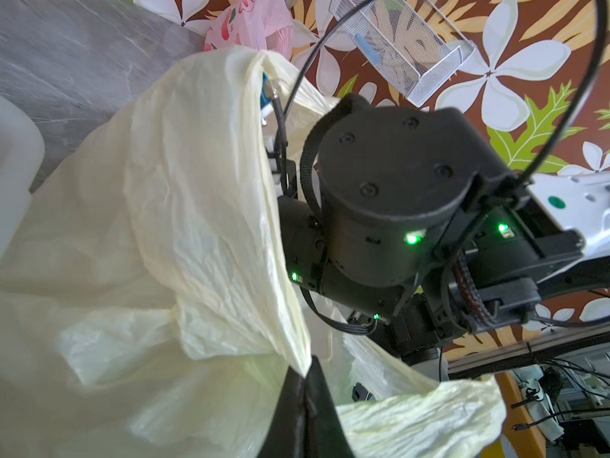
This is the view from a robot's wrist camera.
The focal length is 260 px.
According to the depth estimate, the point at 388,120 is one hundred six millimetres from the camera.
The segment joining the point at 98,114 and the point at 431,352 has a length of five hundred forty-six millimetres.
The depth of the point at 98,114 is three hundred twenty-four millimetres.
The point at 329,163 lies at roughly ninety-six millimetres from the camera.
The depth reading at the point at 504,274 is one hundred forty millimetres.
